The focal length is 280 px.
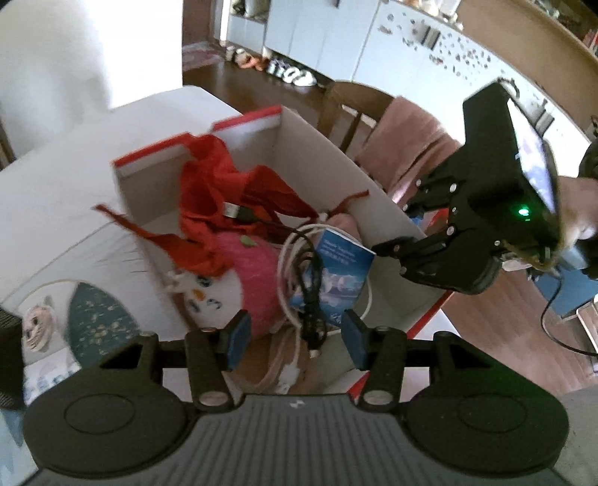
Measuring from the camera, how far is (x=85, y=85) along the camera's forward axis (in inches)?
28.46

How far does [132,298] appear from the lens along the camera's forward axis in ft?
0.833

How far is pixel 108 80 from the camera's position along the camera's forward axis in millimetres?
796

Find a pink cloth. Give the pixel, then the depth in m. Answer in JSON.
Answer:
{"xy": [407, 142], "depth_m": 0.529}

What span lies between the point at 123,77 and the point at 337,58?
144.2 cm

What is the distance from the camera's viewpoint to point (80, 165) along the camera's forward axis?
1.072ft

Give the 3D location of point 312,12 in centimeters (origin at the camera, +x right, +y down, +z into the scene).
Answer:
(11.5, -172.1, 148.6)

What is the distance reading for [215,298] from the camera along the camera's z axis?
0.204 metres

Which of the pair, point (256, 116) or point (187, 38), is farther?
point (187, 38)

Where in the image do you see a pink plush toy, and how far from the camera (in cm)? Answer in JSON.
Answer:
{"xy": [254, 277], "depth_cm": 21.1}

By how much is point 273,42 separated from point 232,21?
611 mm

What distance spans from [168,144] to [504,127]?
10.69 inches

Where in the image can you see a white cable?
[281, 280]

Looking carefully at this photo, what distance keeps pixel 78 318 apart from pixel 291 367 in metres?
0.231

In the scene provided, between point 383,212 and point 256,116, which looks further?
point 256,116

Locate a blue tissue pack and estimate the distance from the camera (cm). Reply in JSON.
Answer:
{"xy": [344, 269], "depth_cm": 23.3}

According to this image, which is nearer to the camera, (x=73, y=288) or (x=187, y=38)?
(x=73, y=288)

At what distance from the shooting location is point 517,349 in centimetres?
117.3

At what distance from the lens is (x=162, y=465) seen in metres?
0.035

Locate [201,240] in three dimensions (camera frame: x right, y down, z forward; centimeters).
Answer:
(-7.4, -0.7, 21.0)

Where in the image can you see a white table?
(56, 194)

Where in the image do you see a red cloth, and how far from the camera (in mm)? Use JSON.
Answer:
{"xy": [224, 180], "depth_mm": 225}

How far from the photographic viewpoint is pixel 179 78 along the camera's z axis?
3.470ft
